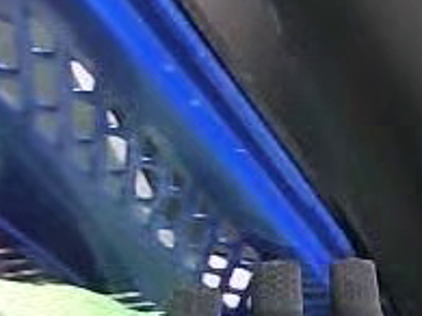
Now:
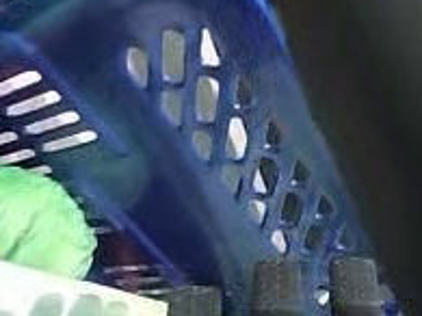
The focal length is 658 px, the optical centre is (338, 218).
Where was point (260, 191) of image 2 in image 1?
[114, 169]
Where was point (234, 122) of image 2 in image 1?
[77, 104]
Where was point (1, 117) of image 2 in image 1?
out of view
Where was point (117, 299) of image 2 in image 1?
out of view
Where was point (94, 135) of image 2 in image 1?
out of view
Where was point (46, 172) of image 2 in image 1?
out of view
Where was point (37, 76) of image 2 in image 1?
out of view
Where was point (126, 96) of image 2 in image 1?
out of view
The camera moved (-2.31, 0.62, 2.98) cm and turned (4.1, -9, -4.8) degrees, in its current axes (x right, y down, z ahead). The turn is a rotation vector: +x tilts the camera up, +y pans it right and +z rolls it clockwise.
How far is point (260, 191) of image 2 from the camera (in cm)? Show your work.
Same point in image 1: (114, 169)
Lens distortion: small
With the camera's turn undone = (114, 169) rotated by (-4.1, 9, 4.8) degrees = (228, 204)
Parallax in x = 228 - 260 = -32 px
Pixels from centre = 228 - 338 = -110 px
Depth = (focal length * move right - pixels from centre * move ahead) / parallax = (658 * (-2.31) - (-110) * 2.98) / (-32) = (-1519.98 - (-327.8)) / (-32) = -1192.18 / (-32) = 37.3 cm
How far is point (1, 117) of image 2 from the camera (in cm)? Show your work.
Same point in image 1: out of view, so can't triangulate
Depth by eye ≈ 38.8 cm
